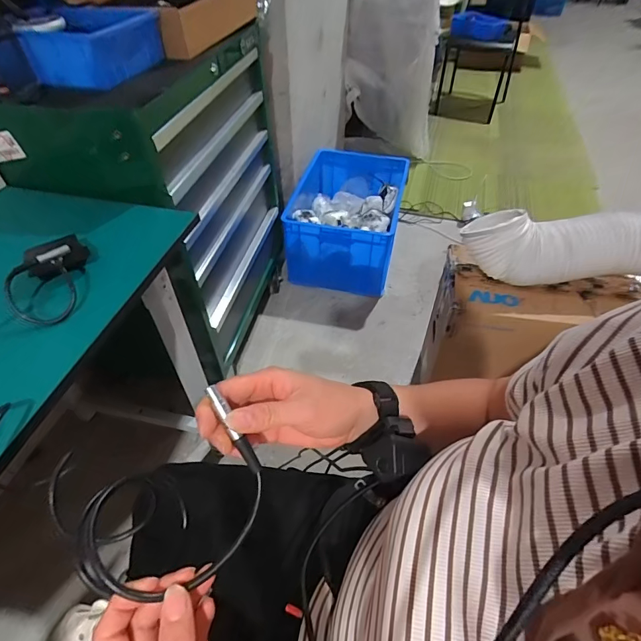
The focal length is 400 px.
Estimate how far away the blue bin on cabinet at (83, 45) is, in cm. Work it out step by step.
Opposite edges: (19, 44), (163, 46)
True size ≈ 27.2 cm
Size in pixels = √((163 − 19)² + (46 − 44)²) = 144 px
Depth = focal length × true size ÷ size in pixels = 400 × 27.2 ÷ 144 = 75.6 cm
